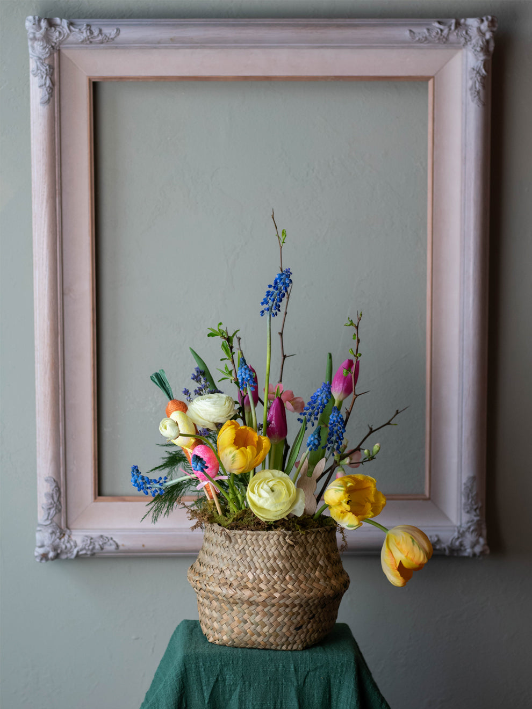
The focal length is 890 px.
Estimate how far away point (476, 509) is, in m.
1.26
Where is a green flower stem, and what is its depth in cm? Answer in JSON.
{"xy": [267, 376], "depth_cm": 104.2}
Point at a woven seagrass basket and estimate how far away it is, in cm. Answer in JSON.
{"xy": [267, 587], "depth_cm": 97.7}
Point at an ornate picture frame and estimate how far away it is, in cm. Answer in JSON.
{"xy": [73, 250], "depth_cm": 124.9}
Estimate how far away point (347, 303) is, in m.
1.27
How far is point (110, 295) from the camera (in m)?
1.27
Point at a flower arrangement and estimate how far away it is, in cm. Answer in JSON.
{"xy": [247, 445], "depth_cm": 97.6}
